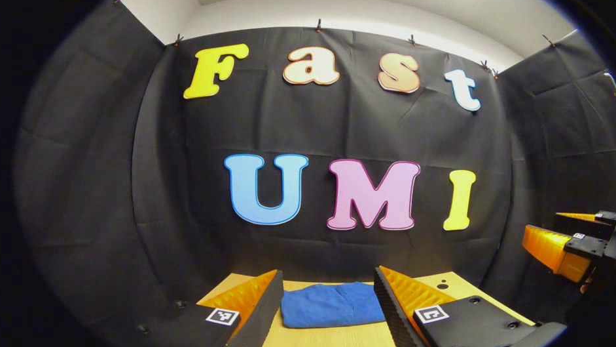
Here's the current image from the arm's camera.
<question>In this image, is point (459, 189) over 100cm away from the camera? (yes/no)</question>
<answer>no</answer>
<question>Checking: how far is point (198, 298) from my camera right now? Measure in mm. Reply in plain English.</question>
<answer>The z-distance from the camera to point (198, 298) is 793mm.</answer>
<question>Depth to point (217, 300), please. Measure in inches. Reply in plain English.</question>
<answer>The distance from the camera to point (217, 300) is 3.4in.</answer>
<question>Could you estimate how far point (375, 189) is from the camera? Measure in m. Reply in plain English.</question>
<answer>Measured from the camera, point (375, 189) is 0.769m away.</answer>
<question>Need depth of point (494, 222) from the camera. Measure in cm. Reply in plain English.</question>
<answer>Along the camera's viewing axis, point (494, 222) is 71.6cm out.</answer>
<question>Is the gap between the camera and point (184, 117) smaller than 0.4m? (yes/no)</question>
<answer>no</answer>
